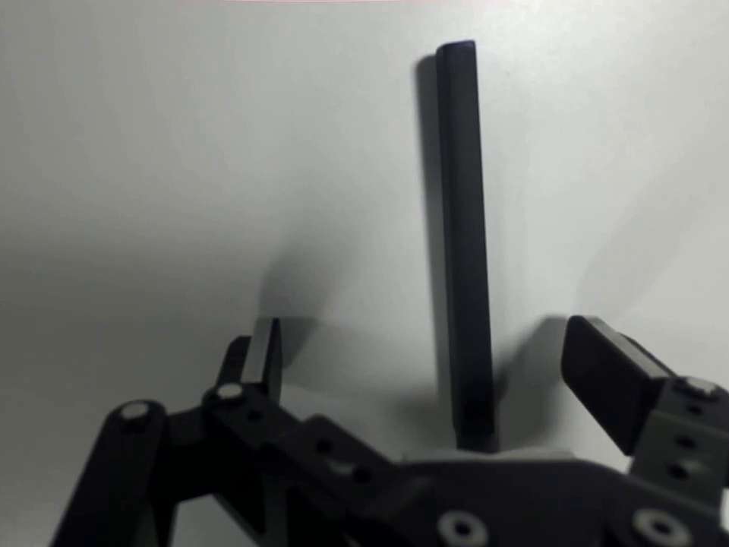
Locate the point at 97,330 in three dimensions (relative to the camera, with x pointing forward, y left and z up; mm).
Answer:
(162, 80, -17)

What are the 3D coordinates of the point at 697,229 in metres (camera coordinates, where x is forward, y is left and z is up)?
(0.176, -0.101, 0.013)

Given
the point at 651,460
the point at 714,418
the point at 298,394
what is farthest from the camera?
the point at 298,394

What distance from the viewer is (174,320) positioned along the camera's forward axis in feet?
0.539

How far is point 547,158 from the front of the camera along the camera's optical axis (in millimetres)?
166

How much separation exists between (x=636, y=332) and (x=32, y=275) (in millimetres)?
185

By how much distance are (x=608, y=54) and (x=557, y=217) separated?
0.047 metres

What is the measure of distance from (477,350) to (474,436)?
0.028 metres

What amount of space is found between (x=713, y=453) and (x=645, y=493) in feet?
0.075

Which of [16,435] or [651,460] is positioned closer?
[651,460]

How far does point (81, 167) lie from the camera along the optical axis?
15.1 centimetres

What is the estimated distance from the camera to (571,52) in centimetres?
15.9

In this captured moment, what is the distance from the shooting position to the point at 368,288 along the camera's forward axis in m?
0.169

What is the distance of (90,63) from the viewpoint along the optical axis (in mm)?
145

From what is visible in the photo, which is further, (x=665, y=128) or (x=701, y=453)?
(x=665, y=128)

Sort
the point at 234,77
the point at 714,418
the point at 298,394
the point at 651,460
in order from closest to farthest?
the point at 651,460 < the point at 714,418 < the point at 234,77 < the point at 298,394

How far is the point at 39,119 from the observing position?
0.481ft

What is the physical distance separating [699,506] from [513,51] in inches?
4.80

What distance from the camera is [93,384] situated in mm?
166

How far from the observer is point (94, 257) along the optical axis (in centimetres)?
15.7

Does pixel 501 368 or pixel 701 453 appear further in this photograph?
pixel 501 368

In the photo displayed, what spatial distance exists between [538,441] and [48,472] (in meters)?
0.159

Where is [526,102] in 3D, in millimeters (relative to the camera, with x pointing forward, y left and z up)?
(161, -46, 48)
